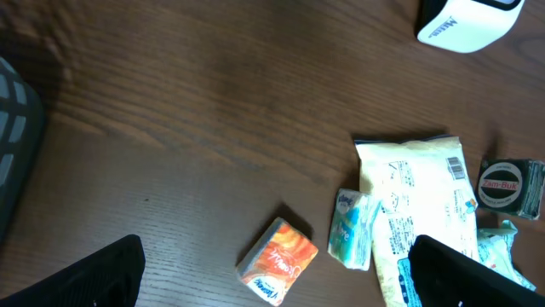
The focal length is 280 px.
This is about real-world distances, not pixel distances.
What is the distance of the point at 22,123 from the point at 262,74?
0.707ft

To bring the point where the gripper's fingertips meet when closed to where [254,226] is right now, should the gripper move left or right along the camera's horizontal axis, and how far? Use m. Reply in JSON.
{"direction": "left", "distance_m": 0.022}

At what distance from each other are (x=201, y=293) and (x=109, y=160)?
0.547 feet

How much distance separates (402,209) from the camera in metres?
0.306

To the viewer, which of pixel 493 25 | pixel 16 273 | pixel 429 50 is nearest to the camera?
pixel 16 273

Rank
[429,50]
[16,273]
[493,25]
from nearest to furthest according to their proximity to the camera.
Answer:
[16,273] → [493,25] → [429,50]

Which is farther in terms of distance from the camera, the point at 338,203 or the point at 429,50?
the point at 429,50

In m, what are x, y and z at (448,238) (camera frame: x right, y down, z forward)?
(0.189, 0.092, 0.299)

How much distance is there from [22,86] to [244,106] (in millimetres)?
189

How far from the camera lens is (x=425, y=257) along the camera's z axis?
0.084 meters

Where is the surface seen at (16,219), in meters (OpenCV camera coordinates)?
(-0.244, 0.062, 0.258)

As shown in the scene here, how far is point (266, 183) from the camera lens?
30.5cm

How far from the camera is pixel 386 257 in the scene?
297mm

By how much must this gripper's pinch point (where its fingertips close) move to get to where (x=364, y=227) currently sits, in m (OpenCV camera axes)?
(0.090, 0.038, 0.177)

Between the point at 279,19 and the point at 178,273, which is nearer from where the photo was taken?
the point at 178,273

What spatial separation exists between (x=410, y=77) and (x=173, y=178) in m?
0.302

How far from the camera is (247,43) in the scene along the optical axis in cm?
30.1

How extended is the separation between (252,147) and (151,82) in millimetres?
124

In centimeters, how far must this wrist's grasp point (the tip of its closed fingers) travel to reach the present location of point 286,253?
19.3

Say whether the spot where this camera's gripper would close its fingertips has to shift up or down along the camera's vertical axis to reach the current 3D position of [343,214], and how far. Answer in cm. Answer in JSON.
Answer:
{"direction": "down", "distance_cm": 2.9}

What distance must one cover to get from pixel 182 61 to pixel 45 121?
143 mm

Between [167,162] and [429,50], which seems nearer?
[167,162]

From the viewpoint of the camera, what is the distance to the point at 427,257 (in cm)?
8.2

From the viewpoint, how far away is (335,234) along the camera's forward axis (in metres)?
0.297

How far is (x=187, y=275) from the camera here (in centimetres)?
28.8

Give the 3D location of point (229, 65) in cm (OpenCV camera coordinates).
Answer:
(-4.9, -9.6, 29.7)

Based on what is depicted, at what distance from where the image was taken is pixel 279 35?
30.8 centimetres
